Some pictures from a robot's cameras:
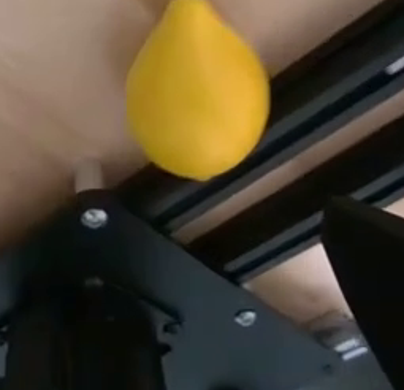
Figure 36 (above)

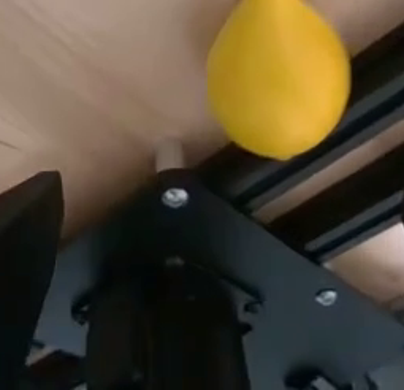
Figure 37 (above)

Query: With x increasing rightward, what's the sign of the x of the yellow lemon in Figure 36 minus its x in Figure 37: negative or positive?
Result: negative
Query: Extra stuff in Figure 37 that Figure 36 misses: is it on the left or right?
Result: left
